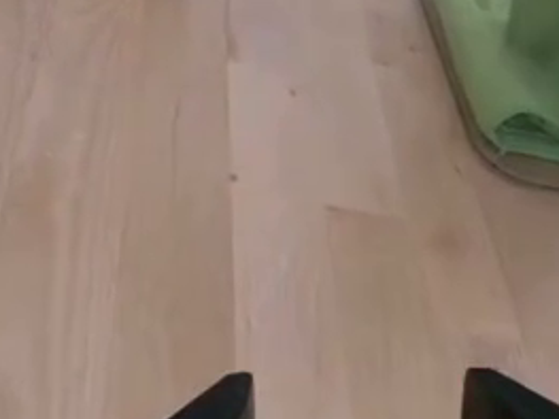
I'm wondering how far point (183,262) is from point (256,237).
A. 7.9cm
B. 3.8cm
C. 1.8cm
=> B
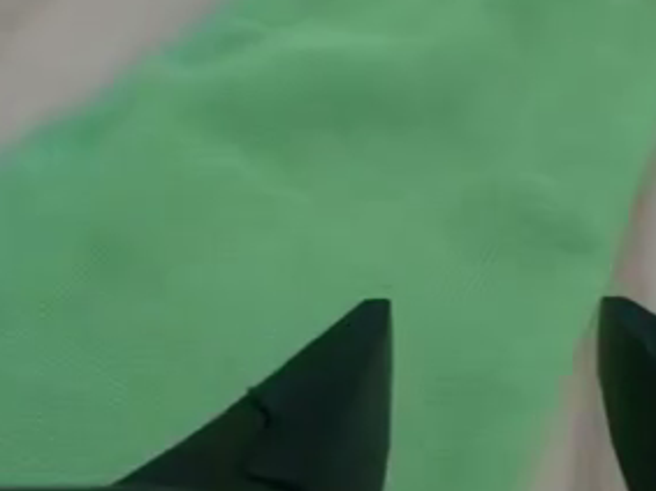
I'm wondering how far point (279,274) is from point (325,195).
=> 3.0cm
